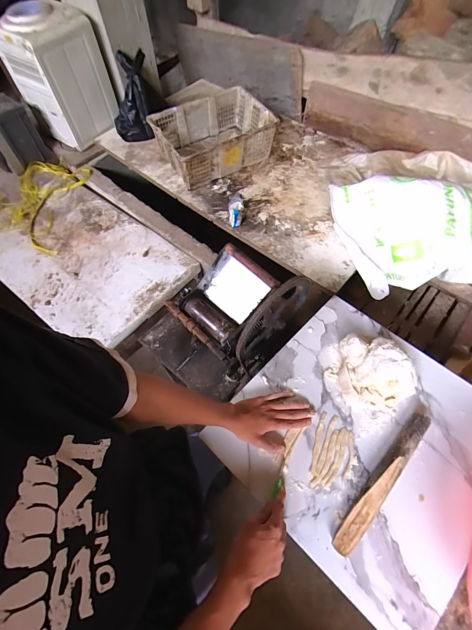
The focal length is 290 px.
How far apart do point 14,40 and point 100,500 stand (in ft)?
4.992

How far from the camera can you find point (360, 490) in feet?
1.773

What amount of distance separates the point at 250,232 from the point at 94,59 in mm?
875

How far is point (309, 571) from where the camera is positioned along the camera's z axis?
3.721 feet

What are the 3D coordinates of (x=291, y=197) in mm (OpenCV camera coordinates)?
(235, -485, 1292)

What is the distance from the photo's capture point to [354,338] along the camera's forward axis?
659 mm

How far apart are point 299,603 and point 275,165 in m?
1.796

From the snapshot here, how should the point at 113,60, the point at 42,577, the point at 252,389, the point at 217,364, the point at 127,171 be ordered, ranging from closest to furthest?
the point at 42,577
the point at 252,389
the point at 217,364
the point at 113,60
the point at 127,171

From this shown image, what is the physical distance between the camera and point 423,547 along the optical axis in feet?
1.627

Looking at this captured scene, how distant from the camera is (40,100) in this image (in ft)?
4.138

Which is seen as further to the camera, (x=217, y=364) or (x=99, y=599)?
(x=217, y=364)

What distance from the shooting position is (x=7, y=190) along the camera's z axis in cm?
131.2

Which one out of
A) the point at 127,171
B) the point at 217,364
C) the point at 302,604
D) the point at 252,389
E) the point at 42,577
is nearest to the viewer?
the point at 42,577

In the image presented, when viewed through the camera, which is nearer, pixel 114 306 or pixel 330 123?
pixel 114 306

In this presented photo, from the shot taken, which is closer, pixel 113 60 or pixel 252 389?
pixel 252 389

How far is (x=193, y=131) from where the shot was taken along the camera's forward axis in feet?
4.541

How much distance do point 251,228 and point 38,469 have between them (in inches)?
42.56

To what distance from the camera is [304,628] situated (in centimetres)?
102.2

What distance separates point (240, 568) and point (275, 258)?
36.26 inches

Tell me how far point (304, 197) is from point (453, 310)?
0.744 meters

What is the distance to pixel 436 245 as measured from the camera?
97.4 centimetres

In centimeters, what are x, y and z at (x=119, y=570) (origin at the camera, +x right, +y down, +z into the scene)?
(-12.4, 27.4, 29.3)

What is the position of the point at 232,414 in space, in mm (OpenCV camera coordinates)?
(-6, 201, 568)
